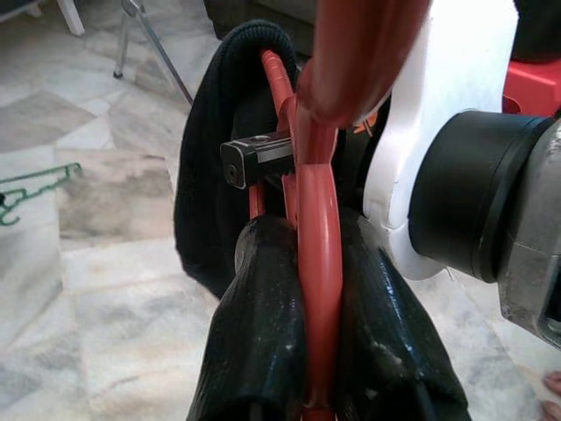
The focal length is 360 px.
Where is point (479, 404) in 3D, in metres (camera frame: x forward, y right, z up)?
(0.766, 0.417, -0.423)

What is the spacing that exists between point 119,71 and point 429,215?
1.332 m

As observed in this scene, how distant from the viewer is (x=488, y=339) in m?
0.849

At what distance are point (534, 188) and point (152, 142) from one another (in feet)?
3.632

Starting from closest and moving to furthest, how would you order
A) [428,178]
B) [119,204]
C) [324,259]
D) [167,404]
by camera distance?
[324,259]
[428,178]
[167,404]
[119,204]

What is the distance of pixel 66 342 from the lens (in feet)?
2.445

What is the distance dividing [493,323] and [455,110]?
950 mm

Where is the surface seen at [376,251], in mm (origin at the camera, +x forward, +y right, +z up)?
(70, 18, -8)

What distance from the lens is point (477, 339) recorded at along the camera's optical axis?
0.846 metres

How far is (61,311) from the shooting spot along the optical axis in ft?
2.557

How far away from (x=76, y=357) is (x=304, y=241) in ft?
2.800

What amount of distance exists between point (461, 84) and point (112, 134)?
45.13 inches

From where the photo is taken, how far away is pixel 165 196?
96.7 centimetres

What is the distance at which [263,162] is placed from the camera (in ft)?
0.343

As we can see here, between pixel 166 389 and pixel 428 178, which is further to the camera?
pixel 166 389

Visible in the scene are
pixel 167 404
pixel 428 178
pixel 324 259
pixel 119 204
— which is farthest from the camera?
pixel 119 204

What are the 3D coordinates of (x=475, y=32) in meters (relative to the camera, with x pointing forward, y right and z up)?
(0.097, 0.052, 0.048)

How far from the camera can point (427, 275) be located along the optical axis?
0.119m

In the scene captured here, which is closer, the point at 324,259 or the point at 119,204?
the point at 324,259

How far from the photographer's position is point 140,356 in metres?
0.744

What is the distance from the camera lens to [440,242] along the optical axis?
0.329ft

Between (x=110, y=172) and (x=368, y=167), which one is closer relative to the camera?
(x=368, y=167)

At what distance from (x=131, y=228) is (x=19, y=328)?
31.1 centimetres
